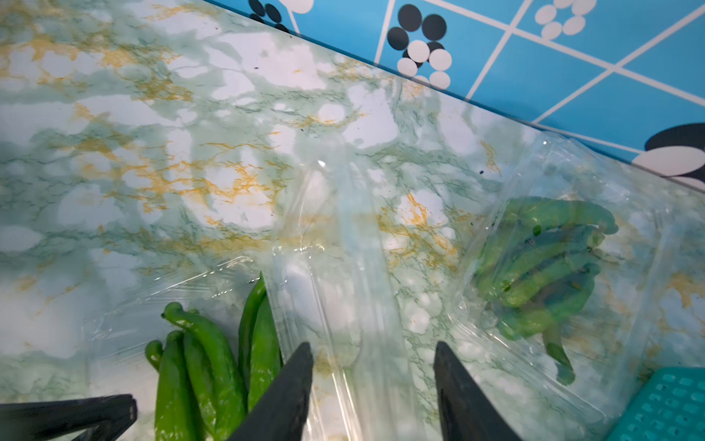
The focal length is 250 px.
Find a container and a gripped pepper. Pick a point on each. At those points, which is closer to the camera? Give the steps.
Container: pixel (566, 267), depth ~ 21.8 cm
Gripped pepper: pixel (177, 425), depth ~ 17.2 cm
Depths: 17.2 < 21.8
Answer: gripped pepper
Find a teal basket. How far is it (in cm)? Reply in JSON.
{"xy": [644, 420], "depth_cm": 19.3}
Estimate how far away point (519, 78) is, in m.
0.26
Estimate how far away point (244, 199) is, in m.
0.25
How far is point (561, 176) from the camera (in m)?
0.27
